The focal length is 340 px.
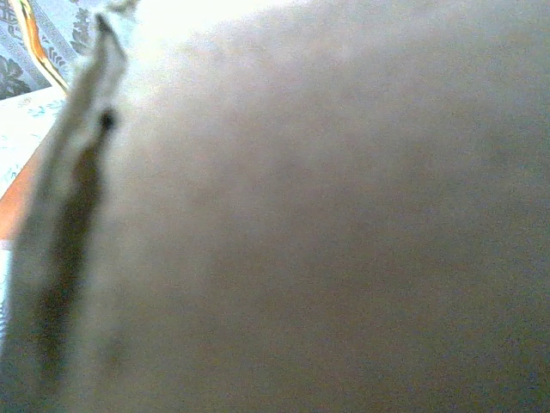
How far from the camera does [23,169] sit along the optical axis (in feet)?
0.930

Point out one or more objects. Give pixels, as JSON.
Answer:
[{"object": "cardboard", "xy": [344, 215]}]

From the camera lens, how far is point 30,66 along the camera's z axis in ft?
1.274

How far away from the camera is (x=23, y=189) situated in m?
0.263

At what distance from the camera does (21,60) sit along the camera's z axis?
0.382 meters

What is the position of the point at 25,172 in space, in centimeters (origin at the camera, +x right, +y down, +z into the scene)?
(-21.3, -2.9, 27.9)

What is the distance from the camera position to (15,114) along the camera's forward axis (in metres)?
0.373

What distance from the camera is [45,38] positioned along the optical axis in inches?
14.36

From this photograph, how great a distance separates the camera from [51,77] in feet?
0.780

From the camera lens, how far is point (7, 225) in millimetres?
244

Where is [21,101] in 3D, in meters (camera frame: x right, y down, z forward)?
(-0.299, -0.123, 0.386)
